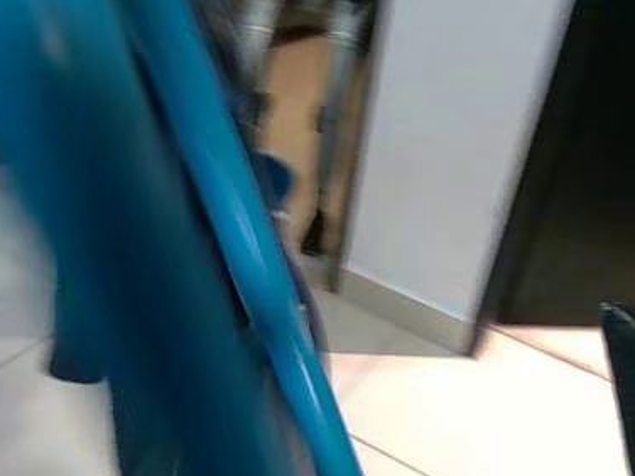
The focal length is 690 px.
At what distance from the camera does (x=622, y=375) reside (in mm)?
95

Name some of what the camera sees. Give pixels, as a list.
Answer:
- hanger (76, 174)

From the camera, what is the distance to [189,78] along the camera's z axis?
9.5cm

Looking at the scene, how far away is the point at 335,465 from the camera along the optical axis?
0.318 ft

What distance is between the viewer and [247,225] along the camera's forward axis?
0.094 m
